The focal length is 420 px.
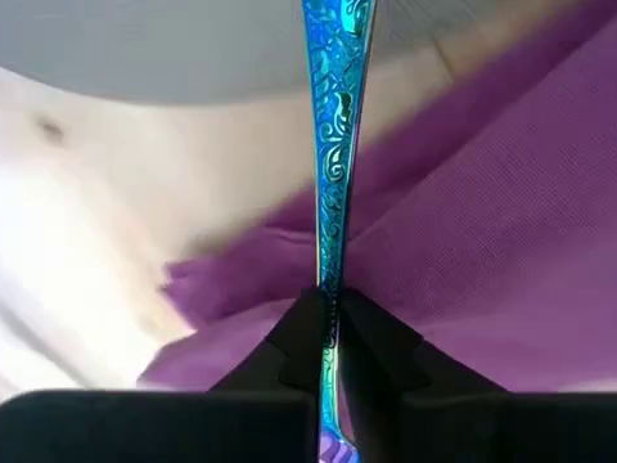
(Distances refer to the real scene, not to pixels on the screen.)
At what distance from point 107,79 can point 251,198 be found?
0.213 feet

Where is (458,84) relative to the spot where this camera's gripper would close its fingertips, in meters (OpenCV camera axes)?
(0.036, -0.061, 0.008)

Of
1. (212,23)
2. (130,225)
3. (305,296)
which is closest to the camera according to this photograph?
(305,296)

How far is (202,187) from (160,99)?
0.034m

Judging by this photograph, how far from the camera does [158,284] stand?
192mm

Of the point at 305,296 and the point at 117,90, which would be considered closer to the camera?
the point at 305,296

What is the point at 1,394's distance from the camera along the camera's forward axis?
0.981 ft

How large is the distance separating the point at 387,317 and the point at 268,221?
0.081 meters

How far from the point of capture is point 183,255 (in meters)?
0.178

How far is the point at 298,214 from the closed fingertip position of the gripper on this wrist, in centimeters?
5.1

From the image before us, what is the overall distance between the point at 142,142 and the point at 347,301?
0.104m

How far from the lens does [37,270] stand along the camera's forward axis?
8.24 inches

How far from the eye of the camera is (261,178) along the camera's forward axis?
149 millimetres

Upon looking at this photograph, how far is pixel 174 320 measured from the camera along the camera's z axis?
7.99 inches

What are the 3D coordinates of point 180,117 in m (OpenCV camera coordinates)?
(-0.045, -0.040, 0.144)

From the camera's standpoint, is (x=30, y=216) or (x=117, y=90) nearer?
(x=117, y=90)

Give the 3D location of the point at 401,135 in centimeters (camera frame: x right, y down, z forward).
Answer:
(2.8, -2.9, 12.7)

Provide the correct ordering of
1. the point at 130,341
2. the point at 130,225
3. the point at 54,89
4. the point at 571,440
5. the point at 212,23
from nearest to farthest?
the point at 571,440
the point at 212,23
the point at 54,89
the point at 130,225
the point at 130,341

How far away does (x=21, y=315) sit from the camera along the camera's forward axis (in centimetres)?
23.6

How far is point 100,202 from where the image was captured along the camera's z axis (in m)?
0.174

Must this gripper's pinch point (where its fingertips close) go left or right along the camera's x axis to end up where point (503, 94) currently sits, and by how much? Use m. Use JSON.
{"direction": "right", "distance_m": 0.047}

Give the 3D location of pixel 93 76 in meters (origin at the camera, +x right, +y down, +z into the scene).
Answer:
(-0.076, -0.055, 0.143)

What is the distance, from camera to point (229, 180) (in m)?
0.152

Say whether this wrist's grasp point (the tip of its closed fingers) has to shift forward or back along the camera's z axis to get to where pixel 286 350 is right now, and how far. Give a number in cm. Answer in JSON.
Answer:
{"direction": "back", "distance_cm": 4.0}

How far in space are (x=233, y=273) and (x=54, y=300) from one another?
11.9 centimetres

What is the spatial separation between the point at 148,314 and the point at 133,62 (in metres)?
0.121
